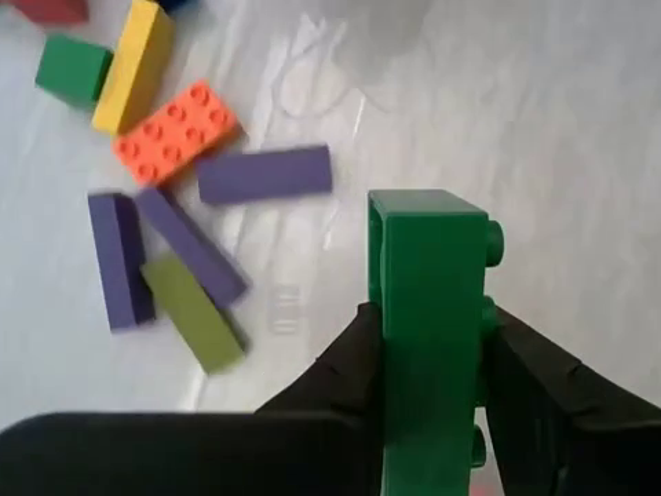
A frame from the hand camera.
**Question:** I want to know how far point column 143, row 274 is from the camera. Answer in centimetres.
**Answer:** That's 26.1 centimetres.

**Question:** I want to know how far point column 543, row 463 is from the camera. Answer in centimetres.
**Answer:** That's 6.1 centimetres.

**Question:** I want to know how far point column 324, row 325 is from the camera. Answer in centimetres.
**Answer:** That's 27.2 centimetres.

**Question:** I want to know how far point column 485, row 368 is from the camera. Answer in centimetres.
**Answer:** That's 8.6 centimetres.

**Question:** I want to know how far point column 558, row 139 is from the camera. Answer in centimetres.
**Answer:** That's 27.4 centimetres.

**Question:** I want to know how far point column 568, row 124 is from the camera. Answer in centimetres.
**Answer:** That's 27.5 centimetres.

